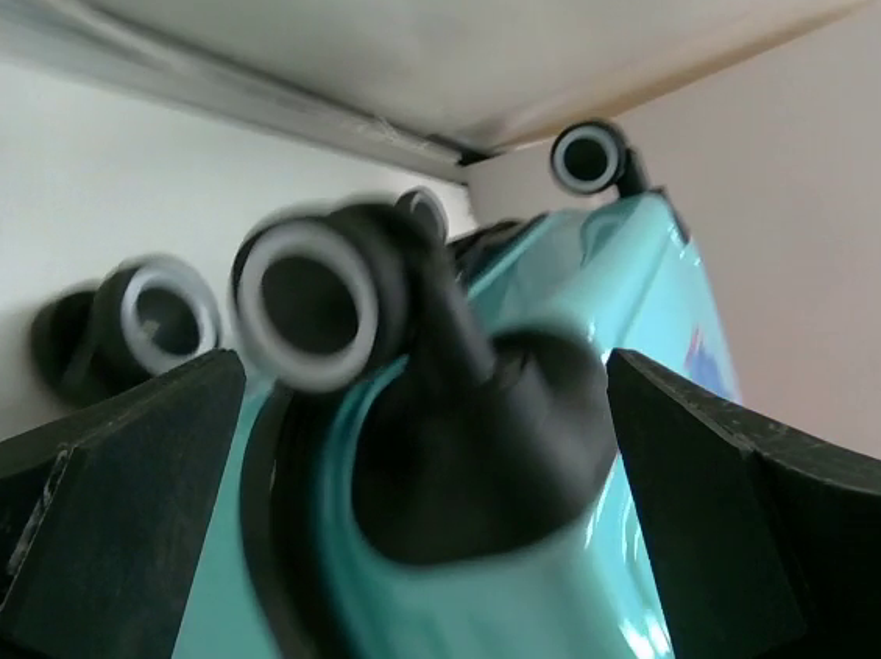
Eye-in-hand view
sideways alignment to the teal shell (cm): 7.7 right
measured fingertip distance to the wheel seen at [590, 151] (cm): 33.3
axial distance tip to the teal shell (cm): 9.1
